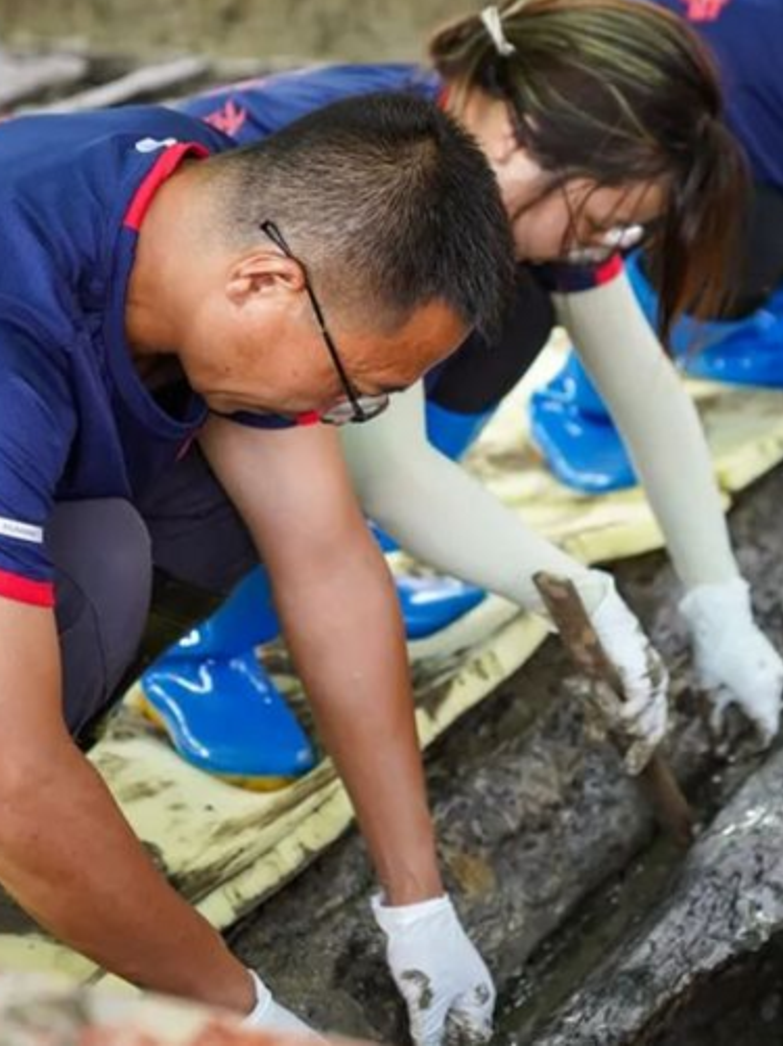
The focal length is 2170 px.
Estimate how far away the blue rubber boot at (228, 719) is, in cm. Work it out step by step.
Edges: (188, 661), (271, 789)
True size ≈ 17.7 cm
Size in the image = √((271 - 188)² + (789 - 661)²) = 153 px
Depth = focal length × true size / size in the image = 2170 × 17.7 / 153 = 251.0 cm
